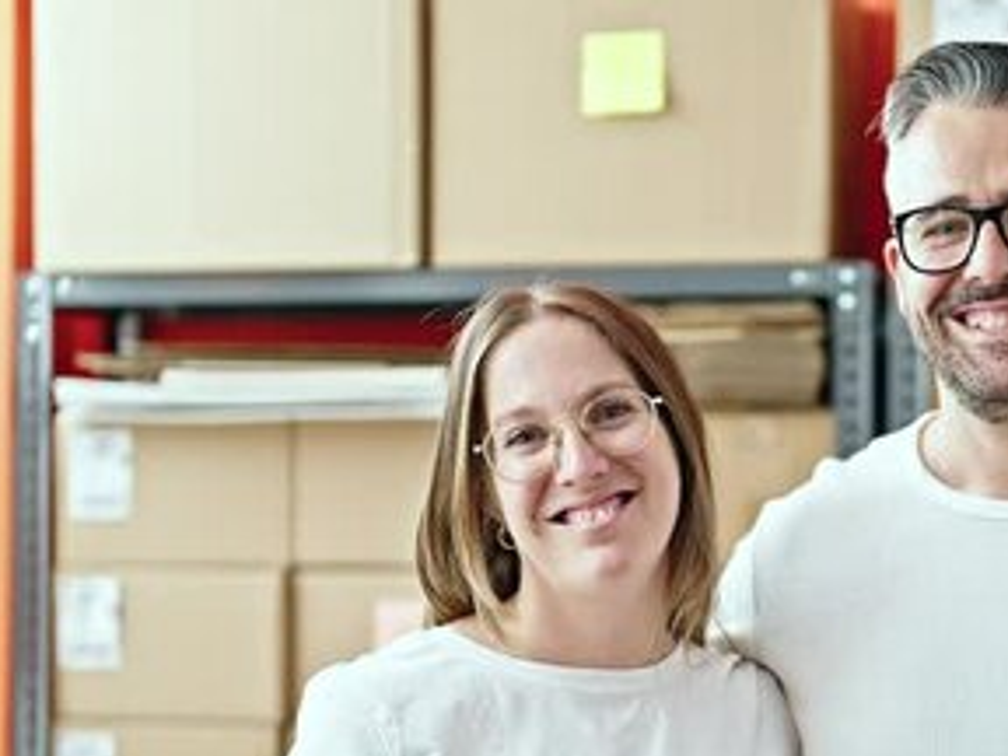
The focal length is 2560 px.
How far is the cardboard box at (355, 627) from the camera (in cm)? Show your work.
Edges: (290, 621), (423, 621)
Actual span ≈ 15.5 cm
Span in pixels = 423 - 290 = 133 px
Depth = focal length × actual span / span in pixels = 2560 × 15.5 / 133 = 298.3 cm
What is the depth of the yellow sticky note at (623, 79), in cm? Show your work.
Edges: (577, 73), (668, 73)
Actual span ≈ 10.3 cm
Span in pixels = 668 - 577 = 91 px
Depth = focal length × actual span / span in pixels = 2560 × 10.3 / 91 = 289.8 cm
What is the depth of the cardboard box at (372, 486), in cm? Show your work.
Edges: (363, 423), (363, 564)
Actual span ≈ 16.5 cm
Span in pixels = 564 - 423 = 141 px
Depth = focal length × actual span / span in pixels = 2560 × 16.5 / 141 = 299.6 cm
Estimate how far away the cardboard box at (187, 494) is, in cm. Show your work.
Edges: (56, 494), (292, 494)
Actual span ≈ 27.8 cm
Span in pixels = 292 - 56 = 236 px
Depth = focal length × actual span / span in pixels = 2560 × 27.8 / 236 = 301.6 cm
